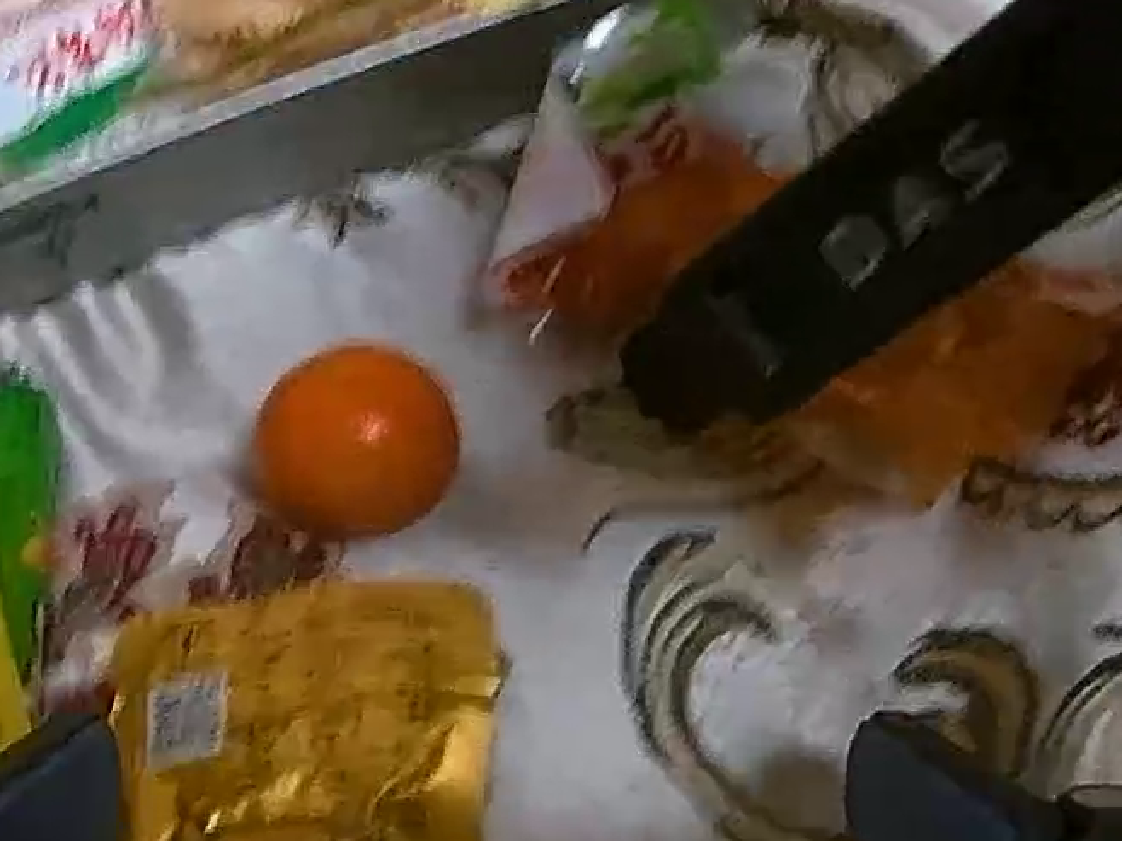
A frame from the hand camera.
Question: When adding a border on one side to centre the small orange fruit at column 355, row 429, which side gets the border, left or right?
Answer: left

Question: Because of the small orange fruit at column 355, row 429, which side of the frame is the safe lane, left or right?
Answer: right

